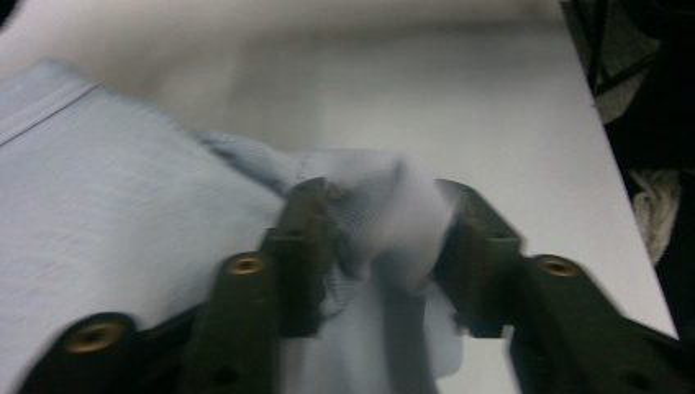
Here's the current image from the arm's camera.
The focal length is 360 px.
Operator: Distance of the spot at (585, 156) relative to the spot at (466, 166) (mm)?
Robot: Roughly 56 millimetres in a straight line.
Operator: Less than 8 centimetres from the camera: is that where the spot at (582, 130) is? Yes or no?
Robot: No.
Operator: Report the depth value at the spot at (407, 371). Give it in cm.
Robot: Looks like 14.2 centimetres.
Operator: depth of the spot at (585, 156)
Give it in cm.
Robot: Roughly 16.8 centimetres.
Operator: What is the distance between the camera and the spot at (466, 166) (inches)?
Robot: I'd say 6.8 inches.
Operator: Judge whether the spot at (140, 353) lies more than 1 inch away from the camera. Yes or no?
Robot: Yes.
